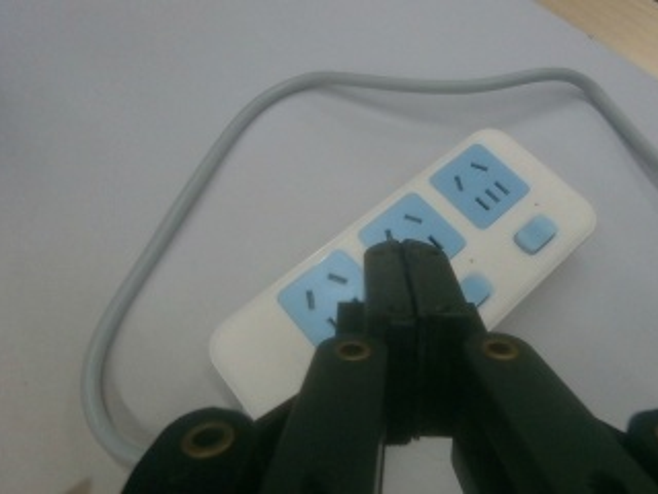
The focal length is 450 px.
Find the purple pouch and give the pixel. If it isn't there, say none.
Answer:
none
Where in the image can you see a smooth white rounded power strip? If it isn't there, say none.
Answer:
(x=554, y=210)
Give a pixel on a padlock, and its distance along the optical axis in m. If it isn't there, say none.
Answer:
none
